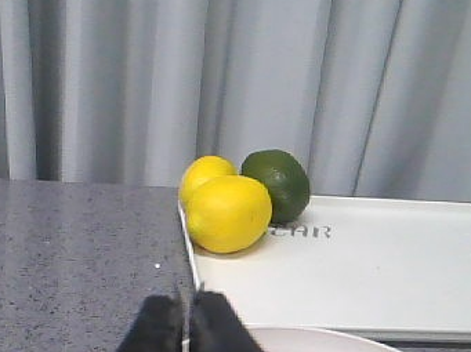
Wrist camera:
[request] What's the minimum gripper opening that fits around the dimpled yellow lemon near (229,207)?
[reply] 7.2 cm
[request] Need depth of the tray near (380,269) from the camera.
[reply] 56.5 cm
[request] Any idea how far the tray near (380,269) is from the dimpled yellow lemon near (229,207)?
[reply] 13.8 cm
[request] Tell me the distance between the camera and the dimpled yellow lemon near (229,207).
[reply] 54.8 cm
